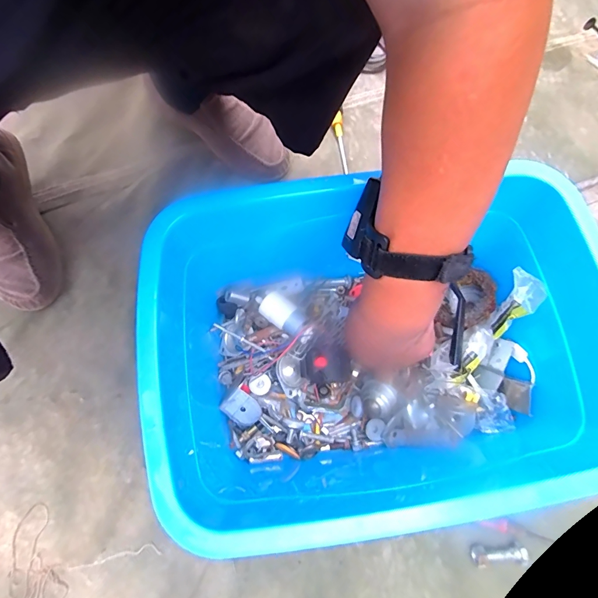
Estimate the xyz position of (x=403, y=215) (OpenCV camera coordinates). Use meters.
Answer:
(0.071, -0.056, 0.250)

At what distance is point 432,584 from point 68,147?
0.771 meters

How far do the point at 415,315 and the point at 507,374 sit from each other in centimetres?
20.5

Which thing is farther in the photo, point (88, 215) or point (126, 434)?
point (88, 215)

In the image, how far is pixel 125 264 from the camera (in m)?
0.517

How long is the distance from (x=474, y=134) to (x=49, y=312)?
21.10 inches

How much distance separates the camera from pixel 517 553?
1.415 feet

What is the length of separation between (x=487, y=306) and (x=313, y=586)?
0.374 meters

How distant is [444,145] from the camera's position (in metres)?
0.211

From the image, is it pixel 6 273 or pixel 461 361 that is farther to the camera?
pixel 6 273

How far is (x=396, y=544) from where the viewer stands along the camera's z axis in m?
0.438

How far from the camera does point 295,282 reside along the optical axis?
0.490 m

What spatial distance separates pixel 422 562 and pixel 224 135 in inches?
23.91

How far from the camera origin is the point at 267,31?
0.230 metres

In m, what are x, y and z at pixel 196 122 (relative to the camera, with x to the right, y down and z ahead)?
(-0.147, -0.252, 0.528)

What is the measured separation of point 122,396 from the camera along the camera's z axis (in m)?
0.480

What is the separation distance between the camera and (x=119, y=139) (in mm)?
573

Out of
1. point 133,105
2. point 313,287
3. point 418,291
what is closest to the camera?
point 418,291

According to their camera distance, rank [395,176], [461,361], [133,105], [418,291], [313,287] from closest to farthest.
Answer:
[395,176] → [418,291] → [461,361] → [313,287] → [133,105]

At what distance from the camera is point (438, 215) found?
0.787 feet

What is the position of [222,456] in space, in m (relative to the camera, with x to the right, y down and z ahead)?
(-0.091, 0.187, 0.441)

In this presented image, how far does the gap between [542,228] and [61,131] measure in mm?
666
